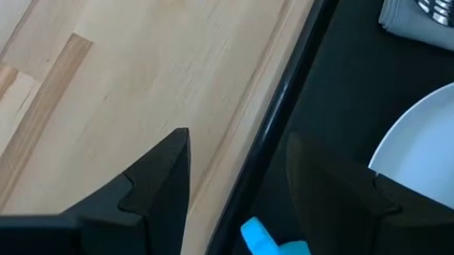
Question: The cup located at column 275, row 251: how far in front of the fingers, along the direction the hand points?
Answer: 69 millimeters

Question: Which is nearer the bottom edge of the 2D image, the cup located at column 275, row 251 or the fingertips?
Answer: the cup located at column 275, row 251

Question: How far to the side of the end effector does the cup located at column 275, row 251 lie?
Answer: 32 millimeters right

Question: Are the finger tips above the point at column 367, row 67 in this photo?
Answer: no

